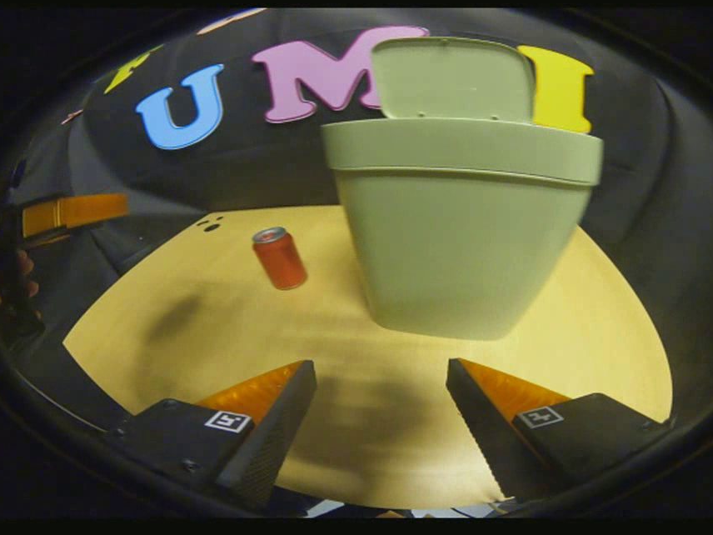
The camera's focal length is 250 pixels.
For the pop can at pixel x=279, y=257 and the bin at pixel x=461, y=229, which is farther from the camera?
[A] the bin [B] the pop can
[B] the pop can

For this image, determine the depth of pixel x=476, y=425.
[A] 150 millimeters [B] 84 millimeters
[B] 84 millimeters

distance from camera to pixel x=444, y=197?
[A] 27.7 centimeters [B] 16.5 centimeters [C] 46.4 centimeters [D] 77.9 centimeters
[B] 16.5 centimeters

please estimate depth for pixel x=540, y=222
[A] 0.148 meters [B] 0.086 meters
[A] 0.148 meters

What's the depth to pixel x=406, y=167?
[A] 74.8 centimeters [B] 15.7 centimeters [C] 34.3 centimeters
[B] 15.7 centimeters

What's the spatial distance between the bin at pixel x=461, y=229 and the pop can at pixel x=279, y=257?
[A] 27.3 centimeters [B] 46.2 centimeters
[A] 27.3 centimeters

